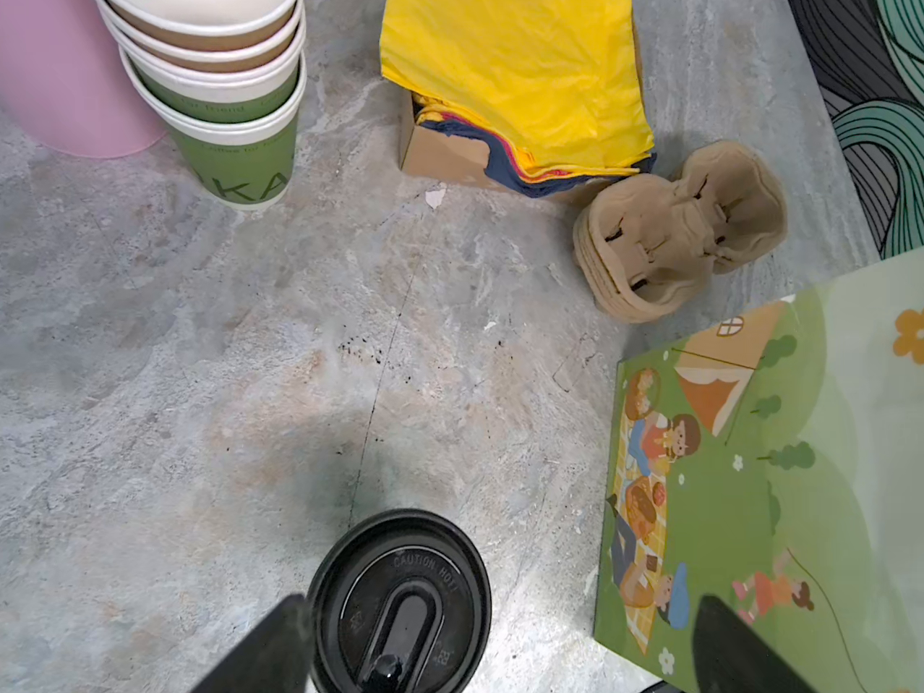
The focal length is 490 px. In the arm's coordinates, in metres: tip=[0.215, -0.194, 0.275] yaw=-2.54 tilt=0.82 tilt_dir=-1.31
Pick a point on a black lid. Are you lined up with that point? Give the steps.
Black lid: at (398, 590)
Where the gripper would land if lowered straight down: (395, 540)
Error right in the picture ≈ 0.002 m
Error up in the picture ≈ -0.020 m
Picture right, in the arm's axes = (cos(yaw), sin(yaw)) = (cos(-2.54), sin(-2.54)) = (-0.824, -0.566)
Picture up, in the arm's axes = (-sin(yaw), cos(yaw)) = (0.566, -0.824)
Move = error right × picture right + error up × picture up = 0.002 × (-0.824, -0.566) + (-0.020) × (0.566, -0.824) = (-0.013, 0.015) m
Target = tip + move = (0.215, -0.194) + (-0.013, 0.015) = (0.202, -0.179) m
Length of the move = √((-0.013)² + 0.015²) = 0.01985 m
Lined up (within 0.02 m)? 0.01985 < 0.02, so yes
